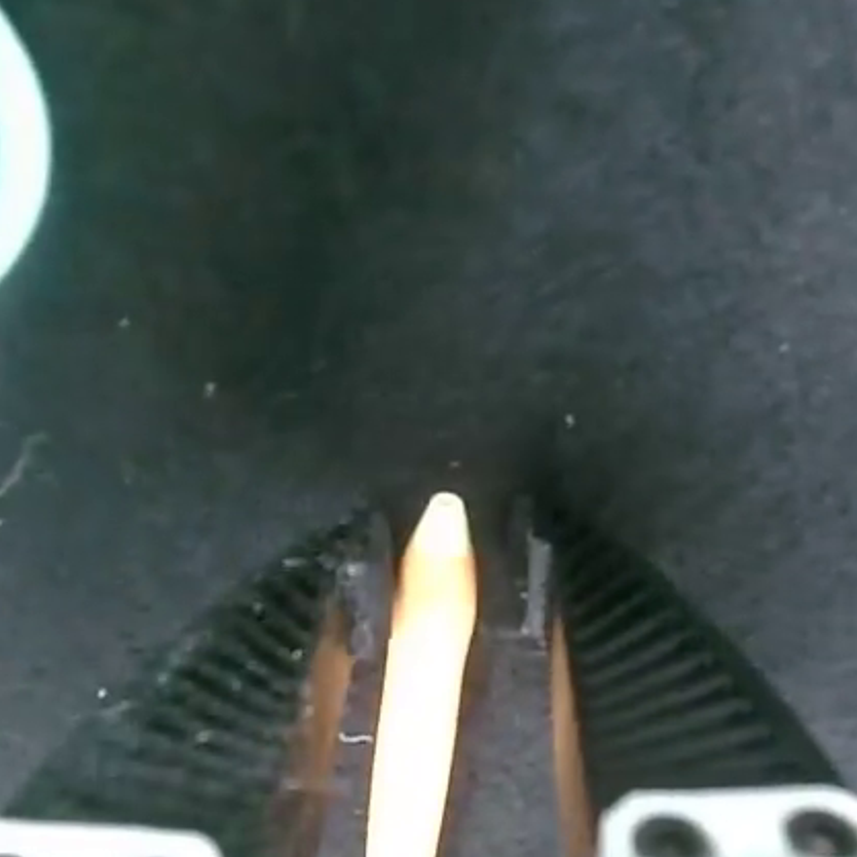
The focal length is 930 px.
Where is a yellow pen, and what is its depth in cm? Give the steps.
Location: (414, 734)
Edges: (381, 702), (459, 712)
Apparent size = sqrt((459 - 381)**2 + (712 - 702)**2) = 79 px
Real size ~ 1.1 cm
Depth = focal length * real size / apparent size = 930 * 1.1 / 79 = 12.9 cm
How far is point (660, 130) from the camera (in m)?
0.095
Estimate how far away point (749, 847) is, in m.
0.077
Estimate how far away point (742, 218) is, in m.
0.099
